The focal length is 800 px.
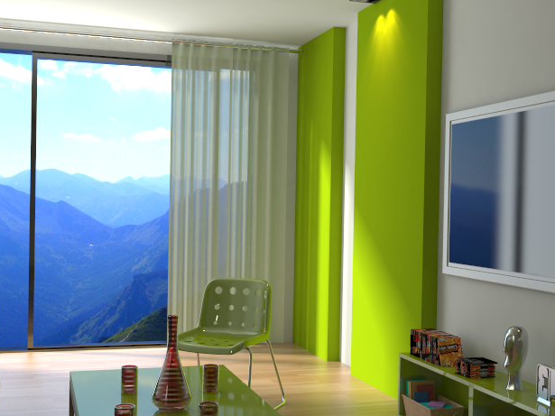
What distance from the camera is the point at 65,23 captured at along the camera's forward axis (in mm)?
6424

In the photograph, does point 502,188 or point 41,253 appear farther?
point 41,253

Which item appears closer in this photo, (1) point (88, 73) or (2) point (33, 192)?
(2) point (33, 192)

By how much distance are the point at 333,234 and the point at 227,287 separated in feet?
4.91

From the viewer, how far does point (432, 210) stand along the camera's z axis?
15.7ft

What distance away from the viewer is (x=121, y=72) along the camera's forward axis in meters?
12.8

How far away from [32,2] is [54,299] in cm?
759

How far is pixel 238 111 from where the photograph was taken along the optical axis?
684cm

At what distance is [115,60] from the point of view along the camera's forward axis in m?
6.73

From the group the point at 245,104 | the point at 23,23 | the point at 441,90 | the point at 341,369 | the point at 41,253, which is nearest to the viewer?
the point at 441,90

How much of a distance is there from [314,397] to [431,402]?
91 centimetres

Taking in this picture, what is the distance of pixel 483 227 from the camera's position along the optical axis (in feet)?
13.9

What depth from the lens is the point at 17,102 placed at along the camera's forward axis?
12.4 m

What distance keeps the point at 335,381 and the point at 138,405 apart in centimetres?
238

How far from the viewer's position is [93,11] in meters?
5.98

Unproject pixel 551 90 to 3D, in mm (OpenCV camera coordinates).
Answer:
(1293, -553, 3749)

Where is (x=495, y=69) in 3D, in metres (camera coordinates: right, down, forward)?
(1.16, -0.74, 4.22)

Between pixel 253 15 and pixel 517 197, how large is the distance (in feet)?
9.27

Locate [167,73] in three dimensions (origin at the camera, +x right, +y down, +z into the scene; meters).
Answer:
(-1.76, -2.15, 12.85)

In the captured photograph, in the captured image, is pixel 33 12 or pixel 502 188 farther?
pixel 33 12

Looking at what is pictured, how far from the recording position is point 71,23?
642 cm

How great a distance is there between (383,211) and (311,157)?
1.56 metres

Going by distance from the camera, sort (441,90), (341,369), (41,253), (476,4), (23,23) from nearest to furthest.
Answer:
(476,4), (441,90), (341,369), (23,23), (41,253)
